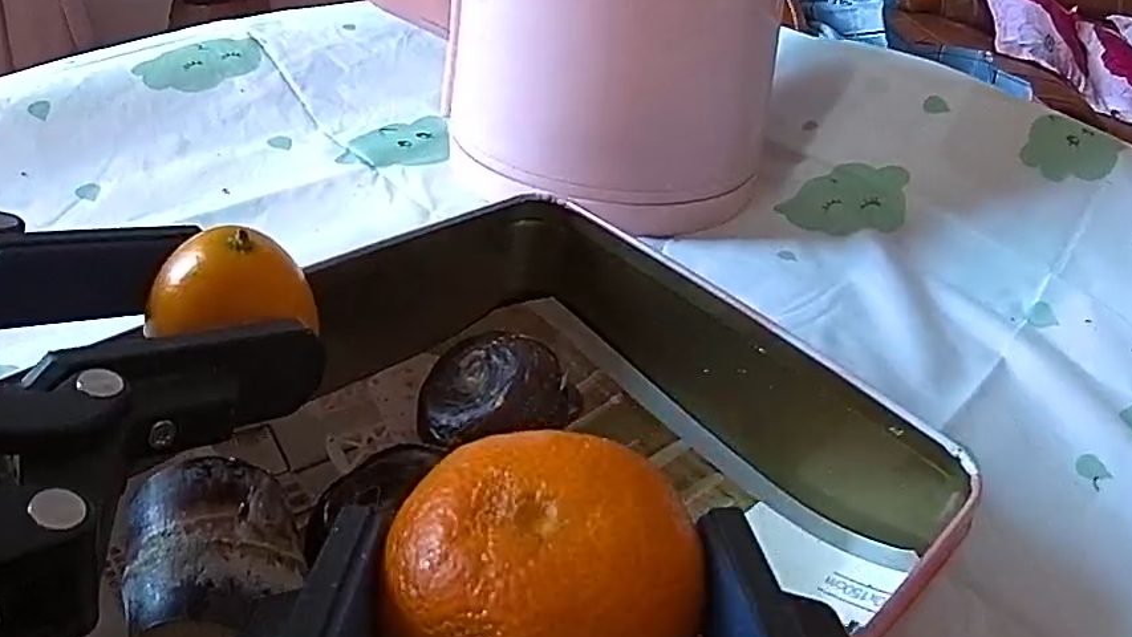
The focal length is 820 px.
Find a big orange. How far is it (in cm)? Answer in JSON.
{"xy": [543, 562], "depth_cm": 9.6}
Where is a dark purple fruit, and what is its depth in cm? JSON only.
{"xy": [499, 382], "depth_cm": 19.5}
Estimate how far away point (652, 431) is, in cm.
22.0
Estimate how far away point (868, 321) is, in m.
0.273
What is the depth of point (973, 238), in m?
0.307
